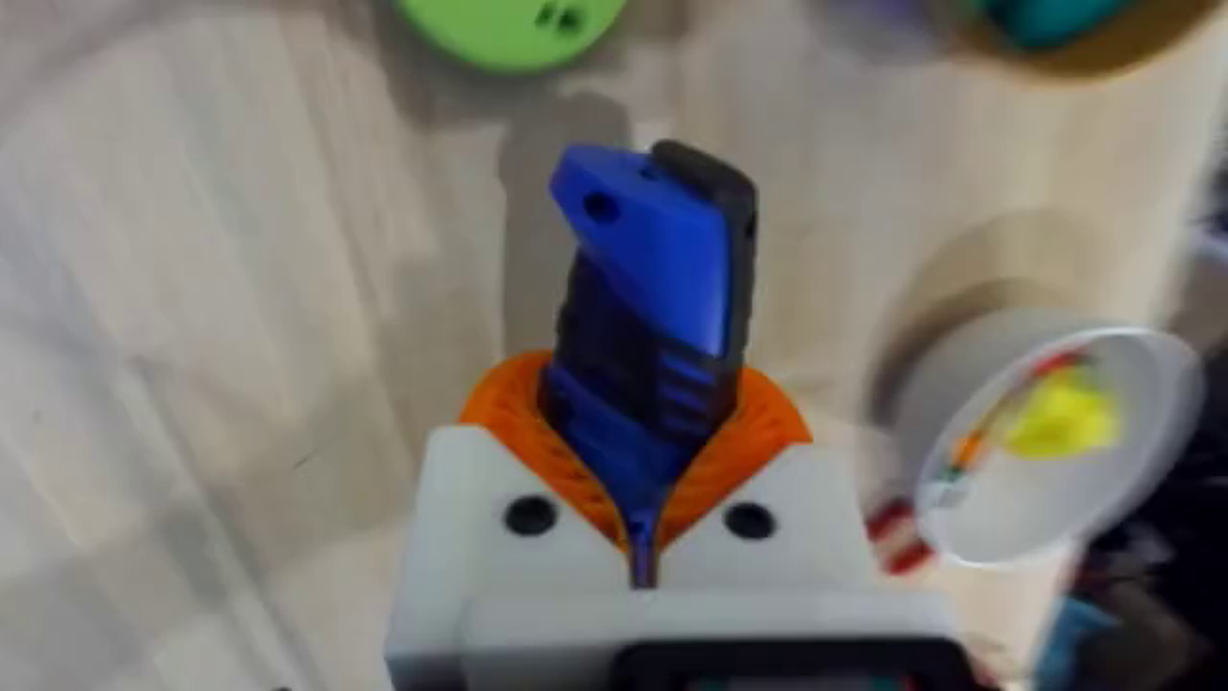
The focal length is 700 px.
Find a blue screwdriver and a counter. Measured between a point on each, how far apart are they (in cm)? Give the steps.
Blue screwdriver: pixel (649, 288), depth ≈ 15.7 cm
Counter: pixel (192, 288), depth ≈ 26.9 cm
Difference across the image ≈ 17.1 cm
Depth difference = 26.9 - 15.7 = 11.2 cm
Total distance = √(difference across the image² + depth difference²) = √(17.1² + 11.2²) = 20.4 cm
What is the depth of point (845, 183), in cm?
32.7
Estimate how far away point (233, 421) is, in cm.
30.0
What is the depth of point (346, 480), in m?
0.330
